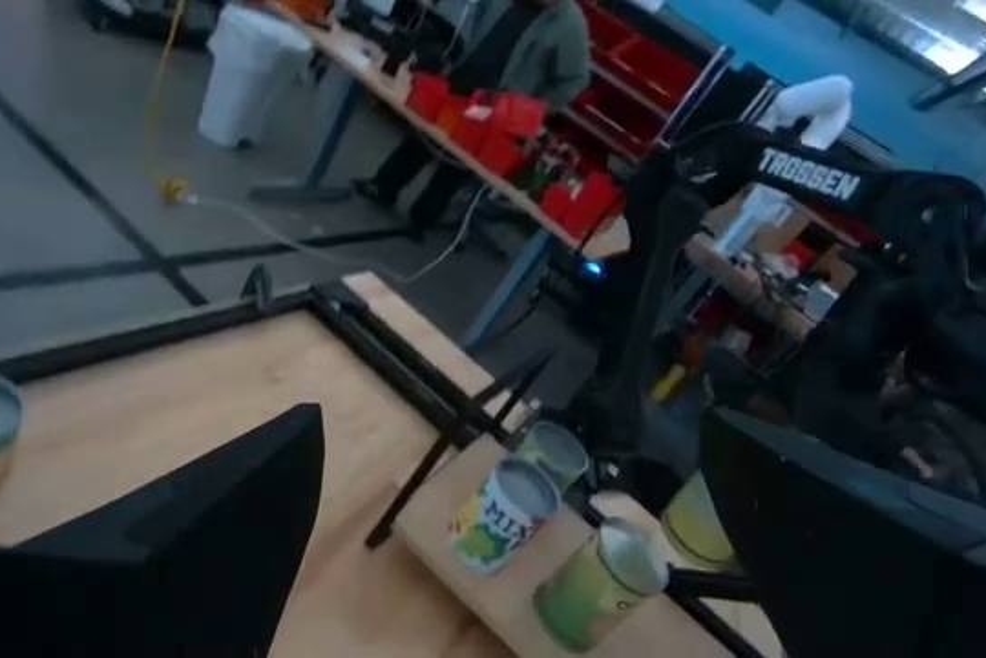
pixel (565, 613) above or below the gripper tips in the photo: Below.
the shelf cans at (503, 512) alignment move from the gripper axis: Right 1.7 centimeters; down 25.0 centimeters.
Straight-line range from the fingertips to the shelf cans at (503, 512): 40.1 centimeters.
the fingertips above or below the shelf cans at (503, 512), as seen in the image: Above.
